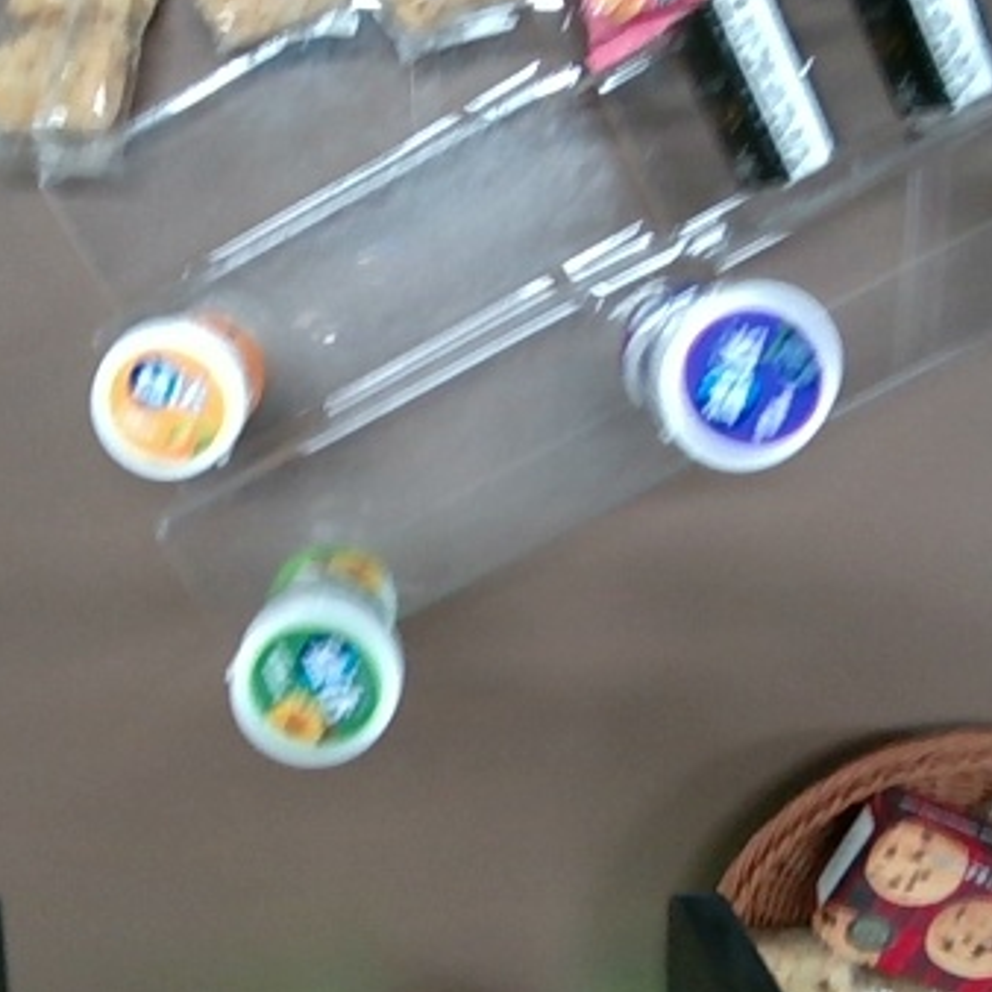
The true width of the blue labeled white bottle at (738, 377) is 0.058 metres.
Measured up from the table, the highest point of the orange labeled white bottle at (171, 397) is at 0.173 metres.
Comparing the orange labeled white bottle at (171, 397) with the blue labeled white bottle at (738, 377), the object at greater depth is the orange labeled white bottle.
